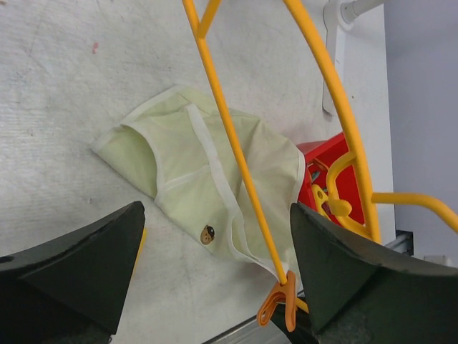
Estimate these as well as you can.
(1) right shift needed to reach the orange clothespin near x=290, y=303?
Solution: yep
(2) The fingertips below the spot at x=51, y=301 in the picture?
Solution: nope
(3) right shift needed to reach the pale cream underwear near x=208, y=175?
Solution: nope
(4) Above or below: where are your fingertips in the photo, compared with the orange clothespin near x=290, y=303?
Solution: above
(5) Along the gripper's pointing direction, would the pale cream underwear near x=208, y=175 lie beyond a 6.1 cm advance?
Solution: yep
